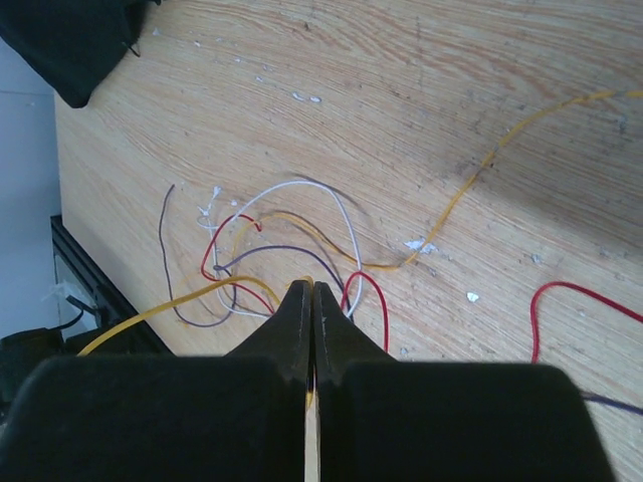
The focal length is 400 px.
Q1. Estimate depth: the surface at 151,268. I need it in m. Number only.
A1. 0.433

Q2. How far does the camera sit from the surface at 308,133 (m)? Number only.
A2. 0.241

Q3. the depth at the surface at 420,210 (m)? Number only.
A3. 0.200

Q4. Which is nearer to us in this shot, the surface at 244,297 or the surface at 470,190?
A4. surface at 470,190

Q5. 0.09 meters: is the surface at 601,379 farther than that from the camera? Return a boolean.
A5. True

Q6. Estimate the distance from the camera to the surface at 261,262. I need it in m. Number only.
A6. 0.296

